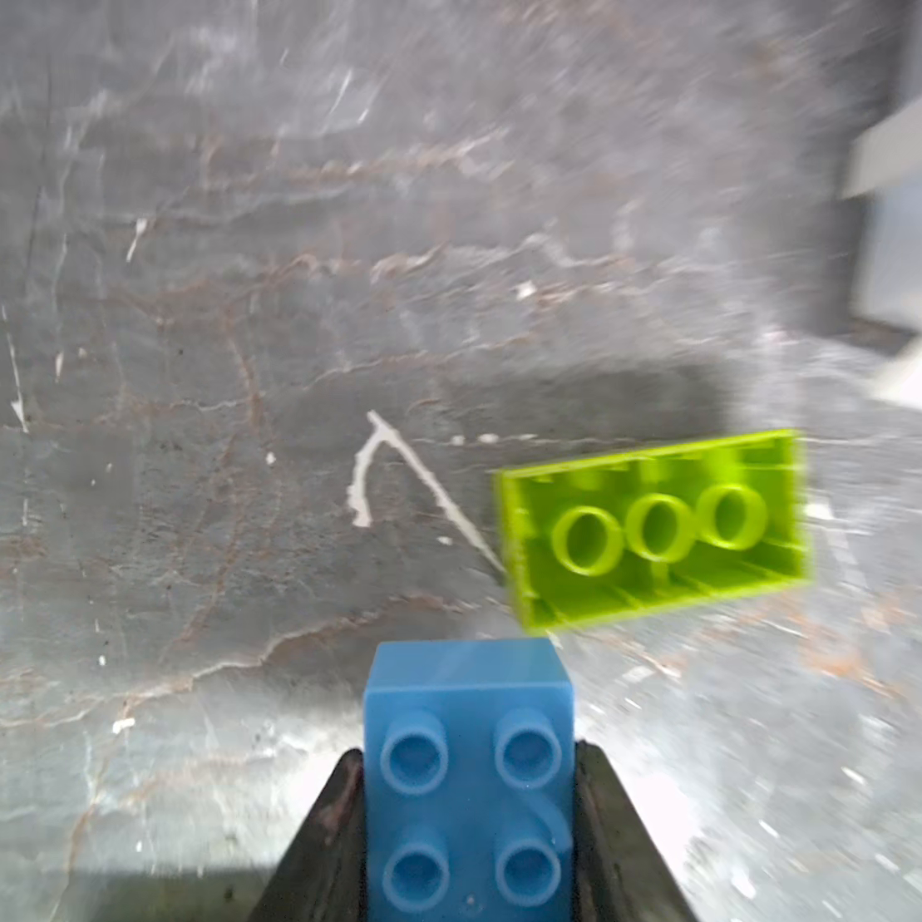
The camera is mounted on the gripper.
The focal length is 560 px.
Q1. Measured against the lime green studded plastic brick seen at (x=661, y=528), does the blue brick seen at (x=467, y=704) sit left or right in the frame?
A1. left

Q2. When the blue brick seen at (x=467, y=704) is moved over to the lime green studded plastic brick seen at (x=661, y=528), does it end up farther from the camera or closer to it?
A2. farther

Q3. Ignoring horizontal offset, is the blue brick seen at (x=467, y=704) down or up from the lime green studded plastic brick seen at (x=661, y=528) in the frame?
A3. down

